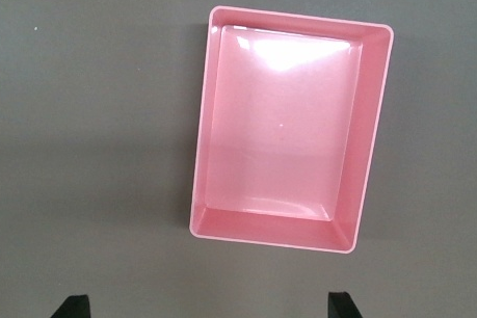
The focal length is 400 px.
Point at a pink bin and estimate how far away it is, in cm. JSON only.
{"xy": [292, 94], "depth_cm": 63.5}
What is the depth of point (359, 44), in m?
0.616
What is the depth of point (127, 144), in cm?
65.9
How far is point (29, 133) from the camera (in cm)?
65.9
